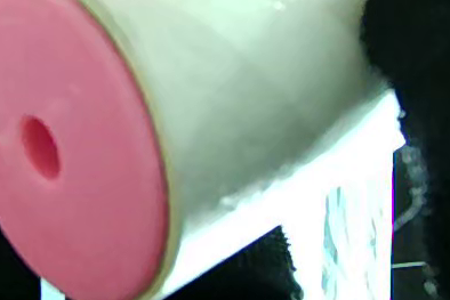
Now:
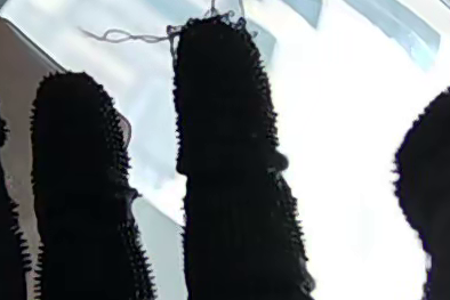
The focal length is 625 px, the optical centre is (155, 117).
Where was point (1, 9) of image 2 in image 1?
out of view
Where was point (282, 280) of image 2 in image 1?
on the gripper
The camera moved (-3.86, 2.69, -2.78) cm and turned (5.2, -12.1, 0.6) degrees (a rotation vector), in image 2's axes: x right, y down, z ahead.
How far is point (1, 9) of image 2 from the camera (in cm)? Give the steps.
In image 1: out of view, so can't triangulate
Estimated depth ≈ 58.6 cm
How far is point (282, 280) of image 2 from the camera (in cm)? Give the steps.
In image 1: it moves with the camera, so can't triangulate
Estimated depth ≈ 9.8 cm
